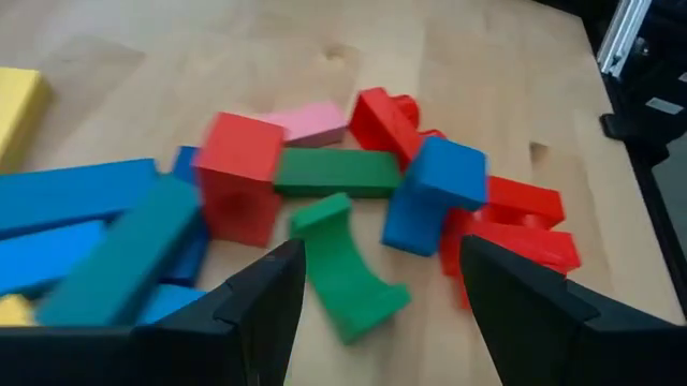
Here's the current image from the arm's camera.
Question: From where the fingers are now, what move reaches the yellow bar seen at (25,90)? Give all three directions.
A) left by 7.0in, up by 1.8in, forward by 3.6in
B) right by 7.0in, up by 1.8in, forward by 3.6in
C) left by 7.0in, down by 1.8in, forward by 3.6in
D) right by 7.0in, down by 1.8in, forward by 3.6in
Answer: A

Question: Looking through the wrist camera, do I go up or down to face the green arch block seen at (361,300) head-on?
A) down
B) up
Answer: A

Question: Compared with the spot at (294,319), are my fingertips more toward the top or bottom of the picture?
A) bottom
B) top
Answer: B

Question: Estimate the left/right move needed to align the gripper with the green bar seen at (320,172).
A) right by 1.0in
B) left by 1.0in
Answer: B

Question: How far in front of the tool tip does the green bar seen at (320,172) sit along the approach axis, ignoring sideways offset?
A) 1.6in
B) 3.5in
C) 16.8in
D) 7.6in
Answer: B

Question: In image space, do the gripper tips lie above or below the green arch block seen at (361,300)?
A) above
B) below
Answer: A

